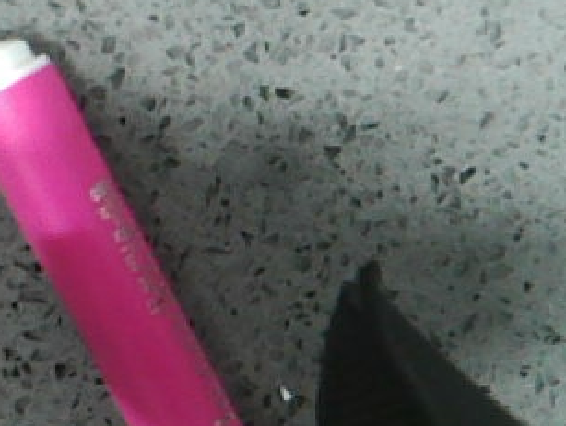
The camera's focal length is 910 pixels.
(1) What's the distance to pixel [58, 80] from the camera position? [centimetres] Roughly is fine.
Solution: 13
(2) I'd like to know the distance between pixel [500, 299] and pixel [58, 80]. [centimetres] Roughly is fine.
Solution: 8
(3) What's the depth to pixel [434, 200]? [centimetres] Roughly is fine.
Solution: 15
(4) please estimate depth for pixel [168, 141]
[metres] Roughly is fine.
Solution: 0.14
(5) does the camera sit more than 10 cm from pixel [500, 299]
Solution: yes
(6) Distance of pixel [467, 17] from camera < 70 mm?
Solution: no
